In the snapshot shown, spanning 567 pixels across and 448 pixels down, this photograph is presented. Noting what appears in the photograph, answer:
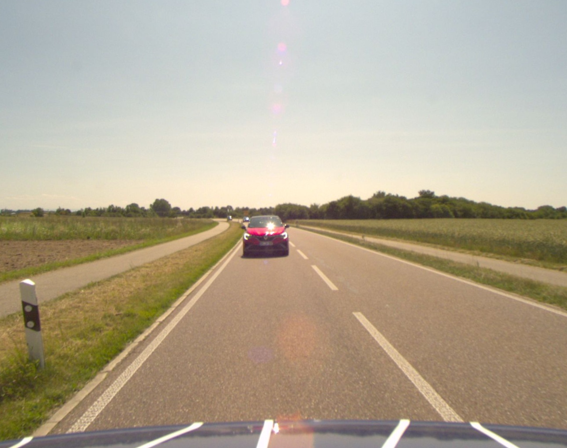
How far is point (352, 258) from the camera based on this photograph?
48.4 ft

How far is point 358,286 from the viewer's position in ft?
30.3

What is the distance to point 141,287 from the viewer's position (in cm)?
996

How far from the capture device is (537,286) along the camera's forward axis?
11316 mm

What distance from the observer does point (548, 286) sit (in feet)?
40.1

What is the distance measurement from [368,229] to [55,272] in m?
34.3

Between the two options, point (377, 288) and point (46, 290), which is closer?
point (377, 288)

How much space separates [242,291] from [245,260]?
6176mm

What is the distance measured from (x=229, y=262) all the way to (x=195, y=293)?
18.8ft

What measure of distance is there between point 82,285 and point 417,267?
1004 cm

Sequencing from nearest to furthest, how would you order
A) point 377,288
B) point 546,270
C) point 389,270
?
point 377,288, point 389,270, point 546,270

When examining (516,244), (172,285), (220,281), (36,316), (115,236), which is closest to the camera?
(36,316)

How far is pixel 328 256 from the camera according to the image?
15.8m

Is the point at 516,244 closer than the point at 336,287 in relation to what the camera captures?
No

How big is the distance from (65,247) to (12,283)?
639 inches

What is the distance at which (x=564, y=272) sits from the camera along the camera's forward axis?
14.6 m

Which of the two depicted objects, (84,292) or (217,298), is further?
(84,292)

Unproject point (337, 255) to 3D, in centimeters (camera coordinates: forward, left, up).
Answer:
(1609, -210, -124)

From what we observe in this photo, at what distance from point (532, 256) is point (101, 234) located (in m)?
31.9

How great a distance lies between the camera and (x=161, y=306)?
7.39 m

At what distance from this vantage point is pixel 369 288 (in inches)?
357

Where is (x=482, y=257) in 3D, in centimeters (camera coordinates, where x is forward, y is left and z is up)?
(1984, -955, -161)

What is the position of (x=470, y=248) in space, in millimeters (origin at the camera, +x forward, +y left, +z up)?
(22551, -10224, -1325)
